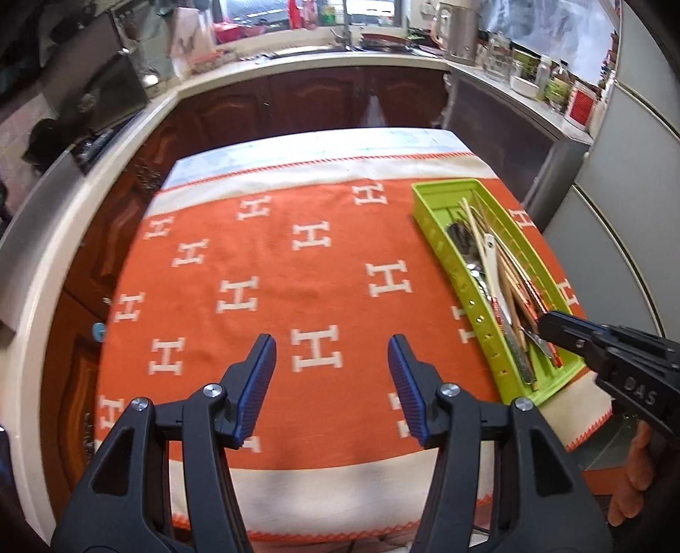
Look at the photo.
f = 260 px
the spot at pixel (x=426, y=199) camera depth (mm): 347
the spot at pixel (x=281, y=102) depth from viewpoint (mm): 819
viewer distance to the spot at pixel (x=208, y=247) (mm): 333
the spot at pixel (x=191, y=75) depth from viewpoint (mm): 806
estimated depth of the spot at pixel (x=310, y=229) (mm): 345
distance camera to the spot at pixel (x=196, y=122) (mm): 776
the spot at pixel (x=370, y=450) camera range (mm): 199
